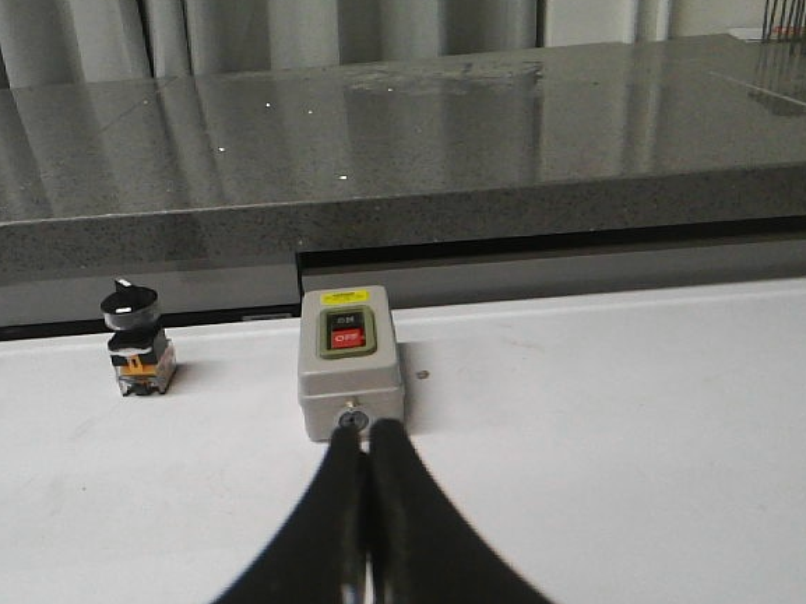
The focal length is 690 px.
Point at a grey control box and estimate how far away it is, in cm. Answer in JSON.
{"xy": [348, 358], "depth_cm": 38.5}
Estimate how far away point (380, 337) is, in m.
0.401
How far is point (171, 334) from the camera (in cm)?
52.4
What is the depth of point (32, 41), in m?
1.016
